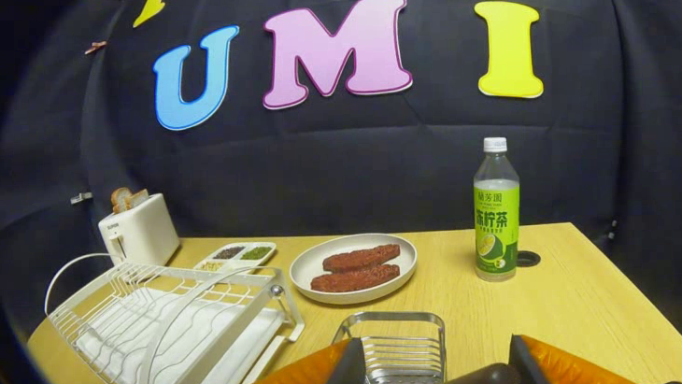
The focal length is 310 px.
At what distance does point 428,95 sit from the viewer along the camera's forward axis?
2.019ft

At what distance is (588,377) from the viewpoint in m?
0.061

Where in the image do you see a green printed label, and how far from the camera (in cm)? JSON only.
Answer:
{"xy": [496, 231], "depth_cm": 34.0}

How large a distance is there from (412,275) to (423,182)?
0.304 m

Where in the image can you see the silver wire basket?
[395,338]

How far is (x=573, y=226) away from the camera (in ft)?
1.488

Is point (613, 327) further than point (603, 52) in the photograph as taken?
No

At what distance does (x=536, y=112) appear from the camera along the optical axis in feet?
1.887

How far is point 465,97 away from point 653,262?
683mm

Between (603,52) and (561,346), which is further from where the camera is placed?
(603,52)

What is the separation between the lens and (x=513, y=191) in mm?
328

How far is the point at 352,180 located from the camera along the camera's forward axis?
682mm

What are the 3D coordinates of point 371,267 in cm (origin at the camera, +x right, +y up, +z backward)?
(4.5, -13.6, -47.0)

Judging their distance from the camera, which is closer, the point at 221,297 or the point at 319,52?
the point at 221,297

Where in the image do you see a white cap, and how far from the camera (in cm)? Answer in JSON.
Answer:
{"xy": [495, 146], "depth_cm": 33.5}

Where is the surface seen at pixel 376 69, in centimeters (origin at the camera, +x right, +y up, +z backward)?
(5.8, 31.0, -62.8)

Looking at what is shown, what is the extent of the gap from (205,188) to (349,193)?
41.2 cm

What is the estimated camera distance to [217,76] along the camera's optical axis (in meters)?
0.710

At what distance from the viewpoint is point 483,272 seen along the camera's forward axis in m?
0.365

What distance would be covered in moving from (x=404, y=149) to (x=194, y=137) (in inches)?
22.13
